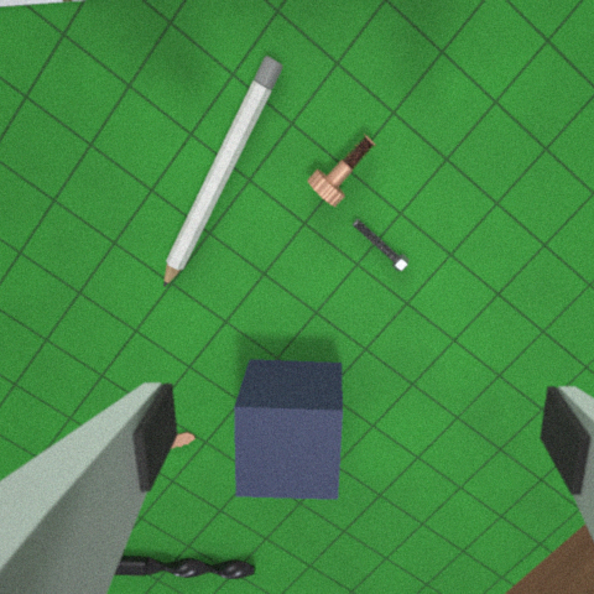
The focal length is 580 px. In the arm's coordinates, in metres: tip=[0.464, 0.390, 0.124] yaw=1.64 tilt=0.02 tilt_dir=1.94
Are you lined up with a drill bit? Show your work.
Drill bit: at (182, 567)
Going straight down, the gripper lands at: (346, 231)
Offset right in the image ≈ -0.103 m
Offset up in the image ≈ -0.219 m
Image right, in the arm's axes = (cos(yaw), sin(yaw)) = (cos(1.64), sin(1.64)) = (-0.069, 0.998)
Image up, in the arm's axes = (-sin(yaw), cos(yaw)) = (-0.998, -0.069)
Move = offset right × image right + offset up × image up = -0.103 × (-0.069, 0.998) + (-0.219) × (-0.998, -0.069) = (0.226, -0.088) m
New position = tip + move = (0.464, 0.390) + (0.226, -0.088) = (0.690, 0.302) m
Length of the move = √(0.226² + (-0.088)²) = 0.243 m
Lined up (within 0.02 m)? 0.243 ≥ 0.02, so no
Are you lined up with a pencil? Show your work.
Pencil: at (223, 166)
Going straight down, the gripper lands at: (346, 231)
Offset right in the image ≈ -0.062 m
Offset up in the image ≈ 0.034 m
Image right, in the arm's axes = (cos(yaw), sin(yaw)) = (cos(1.64), sin(1.64)) = (-0.069, 0.998)
Image up, in the arm's axes = (-sin(yaw), cos(yaw)) = (-0.998, -0.069)
Move = offset right × image right + offset up × image up = -0.062 × (-0.069, 0.998) + 0.034 × (-0.998, -0.069) = (-0.030, -0.064) m
New position = tip + move = (0.464, 0.390) + (-0.030, -0.064) = (0.434, 0.326) m
Length of the move = √((-0.030)² + (-0.064)²) = 0.071 m
Lined up (within 0.02 m)? 0.071 ≥ 0.02, so no
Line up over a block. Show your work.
Block: at (288, 430)
Going straight down, the gripper lands at: (346, 231)
Offset right in the image ≈ -0.028 m
Offset up in the image ≈ -0.088 m
Image right, in the arm's axes = (cos(yaw), sin(yaw)) = (cos(1.64), sin(1.64)) = (-0.069, 0.998)
Image up, in the arm's axes = (-sin(yaw), cos(yaw)) = (-0.998, -0.069)
Move = offset right × image right + offset up × image up = -0.028 × (-0.069, 0.998) + (-0.088) × (-0.998, -0.069) = (0.090, -0.022) m
New position = tip + move = (0.464, 0.390) + (0.090, -0.022) = (0.554, 0.368) m
Length of the move = √(0.090² + (-0.022)²) = 0.093 m
Lined up to begin with (within 0.02 m)? 0.093 ≥ 0.02, so no
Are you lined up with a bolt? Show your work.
Bolt: at (383, 246)
Going straight down, the gripper lands at: (346, 231)
Offset right in the image ≈ 0.020 m
Offset up in the image ≈ -0.006 m
Image right, in the arm's axes = (cos(yaw), sin(yaw)) = (cos(1.64), sin(1.64)) = (-0.069, 0.998)
Image up, in the arm's axes = (-sin(yaw), cos(yaw)) = (-0.998, -0.069)
Move = offset right × image right + offset up × image up = 0.020 × (-0.069, 0.998) + (-0.006) × (-0.998, -0.069) = (0.005, 0.020) m
New position = tip + move = (0.464, 0.390) + (0.005, 0.020) = (0.469, 0.410) m
Length of the move = √(0.005² + 0.020²) = 0.021 m
Lined up (within 0.02 m)? 0.021 ≥ 0.02, so no
